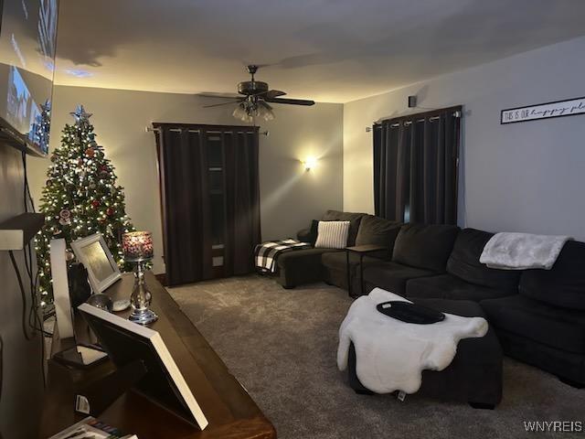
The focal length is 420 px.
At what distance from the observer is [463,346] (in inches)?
98.5

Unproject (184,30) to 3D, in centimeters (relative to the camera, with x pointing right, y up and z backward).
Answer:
(-77, 134, -296)

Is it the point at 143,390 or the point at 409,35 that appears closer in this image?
the point at 143,390

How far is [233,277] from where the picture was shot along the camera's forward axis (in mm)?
5777

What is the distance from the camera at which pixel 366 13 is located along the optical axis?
2.71 m

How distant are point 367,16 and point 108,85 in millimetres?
3403

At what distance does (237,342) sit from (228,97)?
3.43 metres

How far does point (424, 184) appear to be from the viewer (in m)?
4.93

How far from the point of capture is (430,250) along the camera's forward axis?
4398mm

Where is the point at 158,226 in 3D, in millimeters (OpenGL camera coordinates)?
(-1747, -89, -5426)

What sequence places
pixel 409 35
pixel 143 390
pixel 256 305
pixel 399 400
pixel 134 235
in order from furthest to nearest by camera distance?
pixel 256 305 → pixel 409 35 → pixel 399 400 → pixel 134 235 → pixel 143 390

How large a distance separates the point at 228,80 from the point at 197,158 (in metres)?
1.25

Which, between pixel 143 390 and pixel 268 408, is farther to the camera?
pixel 268 408

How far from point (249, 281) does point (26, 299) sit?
418 centimetres

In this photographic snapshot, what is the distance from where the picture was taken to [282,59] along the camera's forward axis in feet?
12.4

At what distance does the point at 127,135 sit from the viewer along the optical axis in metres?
5.14

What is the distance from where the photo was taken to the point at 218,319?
13.7 ft

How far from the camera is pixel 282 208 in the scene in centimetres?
627

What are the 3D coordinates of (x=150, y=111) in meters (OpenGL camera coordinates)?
(-1.80, 1.37, -5.26)

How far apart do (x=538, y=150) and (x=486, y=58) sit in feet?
3.34

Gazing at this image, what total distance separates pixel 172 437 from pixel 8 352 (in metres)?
0.50

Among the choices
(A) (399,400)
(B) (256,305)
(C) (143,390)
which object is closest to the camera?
(C) (143,390)

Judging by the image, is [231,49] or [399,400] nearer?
[399,400]
